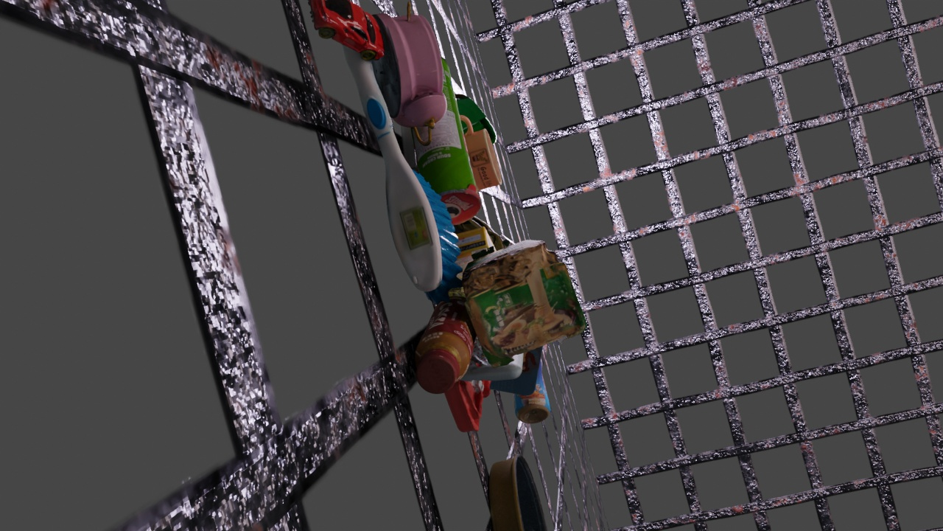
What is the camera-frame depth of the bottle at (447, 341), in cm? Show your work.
Edge pixels: (463, 305), (423, 389)
Actual size across the line of sight ≈ 10.0 cm
Size in pixels = √((463 - 423)² + (389 - 305)²) = 93 px
Focal length ≈ 680 px
Distance = focal length × actual size / size in pixels = 680 × 10.0 / 93 = 73.1 cm
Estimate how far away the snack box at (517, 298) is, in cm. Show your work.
Edge pixels: (469, 316), (570, 280)
Actual size across the line of sight ≈ 12.4 cm
Size in pixels = √((570 - 469)² + (316 - 280)²) = 107 px
Distance = focal length × actual size / size in pixels = 680 × 12.4 / 107 = 78.8 cm
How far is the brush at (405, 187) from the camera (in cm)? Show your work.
Edge pixels: (353, 50), (438, 302)
Actual size across the line of sight ≈ 29.7 cm
Size in pixels = √((438 - 353)² + (302 - 50)²) = 266 px
Distance = focal length × actual size / size in pixels = 680 × 29.7 / 266 = 75.9 cm
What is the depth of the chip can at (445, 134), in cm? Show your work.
Edge pixels: (442, 59), (478, 210)
Actual size across the line of sight ≈ 20.2 cm
Size in pixels = √((478 - 442)² + (210 - 59)²) = 155 px
Distance = focal length × actual size / size in pixels = 680 × 20.2 / 155 = 88.6 cm
